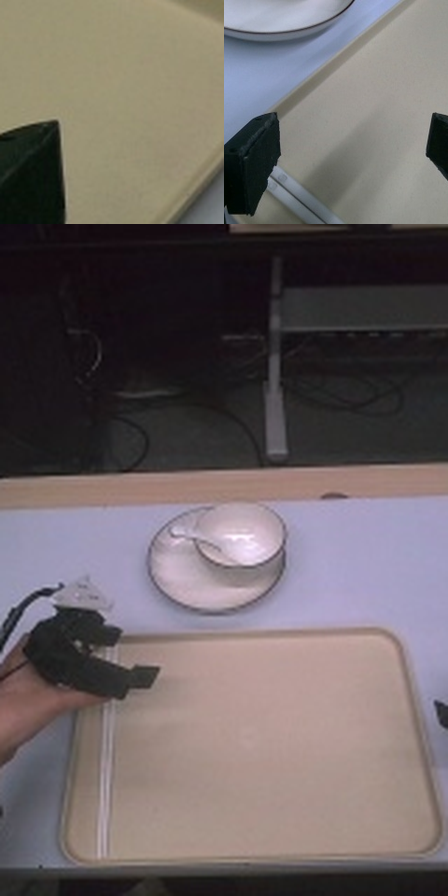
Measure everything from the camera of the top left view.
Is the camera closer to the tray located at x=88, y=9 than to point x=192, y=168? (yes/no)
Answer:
no
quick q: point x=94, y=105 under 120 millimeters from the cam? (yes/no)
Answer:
no
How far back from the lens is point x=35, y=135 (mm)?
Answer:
88 millimeters
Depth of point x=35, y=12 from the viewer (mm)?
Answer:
262 millimeters
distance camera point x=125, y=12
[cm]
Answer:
25.2 centimeters
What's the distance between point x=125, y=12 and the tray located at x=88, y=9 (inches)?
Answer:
0.8 inches
